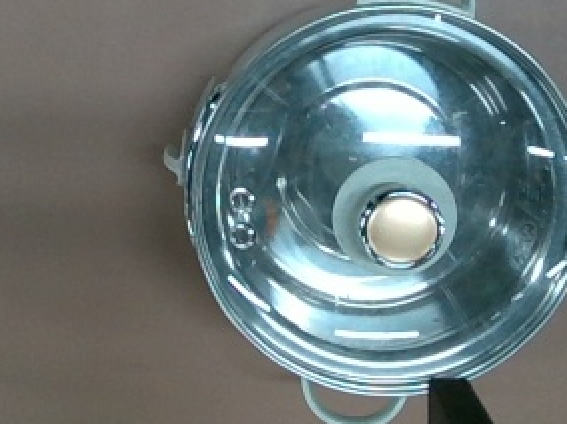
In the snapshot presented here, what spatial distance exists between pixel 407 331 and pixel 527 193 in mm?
123

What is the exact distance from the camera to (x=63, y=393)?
25.33 inches

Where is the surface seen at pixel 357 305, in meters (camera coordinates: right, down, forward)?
(0.052, 0.064, 0.567)

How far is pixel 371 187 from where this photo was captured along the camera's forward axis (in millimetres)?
434

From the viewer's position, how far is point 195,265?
2.037 feet

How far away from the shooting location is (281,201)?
54.9 cm

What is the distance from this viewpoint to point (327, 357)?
51.3 cm

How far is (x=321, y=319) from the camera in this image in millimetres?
541

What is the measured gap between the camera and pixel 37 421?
2.129 feet

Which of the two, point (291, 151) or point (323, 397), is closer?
point (291, 151)

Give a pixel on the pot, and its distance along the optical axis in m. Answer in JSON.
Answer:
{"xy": [387, 201], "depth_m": 0.426}

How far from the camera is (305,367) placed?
50.2cm

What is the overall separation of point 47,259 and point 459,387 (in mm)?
520

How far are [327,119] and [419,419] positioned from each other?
260 millimetres

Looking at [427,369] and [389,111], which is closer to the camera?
[427,369]

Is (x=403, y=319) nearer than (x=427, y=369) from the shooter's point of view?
No

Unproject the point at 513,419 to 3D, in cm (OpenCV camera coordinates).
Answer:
(18.3, 16.3, 65.0)

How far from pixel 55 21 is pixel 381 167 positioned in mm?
292
